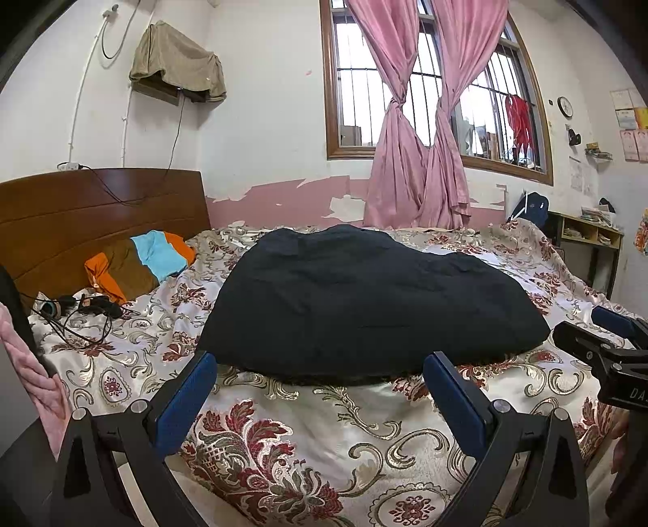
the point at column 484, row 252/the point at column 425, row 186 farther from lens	The point at column 425, row 186
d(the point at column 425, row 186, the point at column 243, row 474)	1561 mm
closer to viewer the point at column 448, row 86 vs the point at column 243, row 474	The point at column 243, row 474
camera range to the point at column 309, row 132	1377 mm
